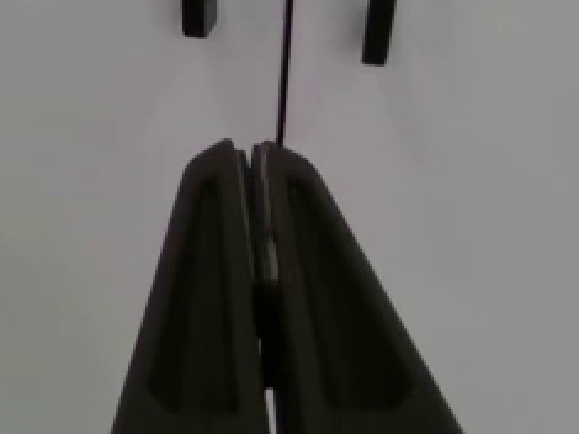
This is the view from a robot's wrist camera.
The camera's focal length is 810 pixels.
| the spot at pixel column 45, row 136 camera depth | 424 mm. |
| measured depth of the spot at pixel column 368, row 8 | 331 mm. |
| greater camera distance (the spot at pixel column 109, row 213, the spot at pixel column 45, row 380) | The spot at pixel column 45, row 380. |
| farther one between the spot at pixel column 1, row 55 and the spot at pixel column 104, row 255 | The spot at pixel column 104, row 255. |
